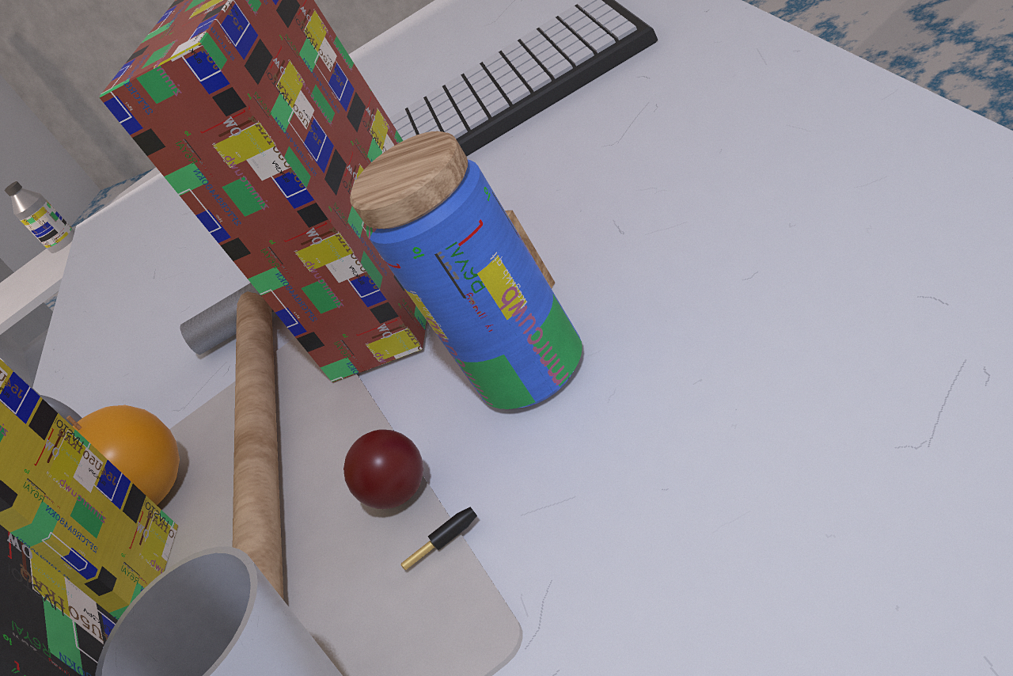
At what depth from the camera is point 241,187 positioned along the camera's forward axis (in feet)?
1.773

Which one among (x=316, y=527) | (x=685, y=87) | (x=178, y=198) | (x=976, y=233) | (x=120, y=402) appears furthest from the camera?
(x=178, y=198)

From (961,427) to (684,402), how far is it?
0.407 feet

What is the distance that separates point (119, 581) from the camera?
0.532 meters

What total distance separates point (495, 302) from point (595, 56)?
1.190 ft

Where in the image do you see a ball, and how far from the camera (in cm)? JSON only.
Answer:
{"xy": [383, 469], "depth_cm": 48.7}

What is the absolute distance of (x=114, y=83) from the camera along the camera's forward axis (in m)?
0.514

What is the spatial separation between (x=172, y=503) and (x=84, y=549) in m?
0.101

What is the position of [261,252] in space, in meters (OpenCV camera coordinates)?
(-0.138, -0.048, 0.567)

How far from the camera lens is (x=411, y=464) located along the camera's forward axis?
0.494 metres

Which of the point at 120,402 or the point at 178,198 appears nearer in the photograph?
the point at 120,402

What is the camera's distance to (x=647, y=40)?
77.0 cm

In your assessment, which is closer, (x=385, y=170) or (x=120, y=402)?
(x=385, y=170)

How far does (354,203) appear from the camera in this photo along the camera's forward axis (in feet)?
1.516

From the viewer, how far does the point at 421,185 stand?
1.456 feet

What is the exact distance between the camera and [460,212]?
455mm

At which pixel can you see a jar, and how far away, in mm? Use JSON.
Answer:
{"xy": [467, 270], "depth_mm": 467}

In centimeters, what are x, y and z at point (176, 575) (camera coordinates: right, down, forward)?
(-12.8, 9.2, 39.1)

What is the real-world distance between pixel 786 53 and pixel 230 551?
0.488 m
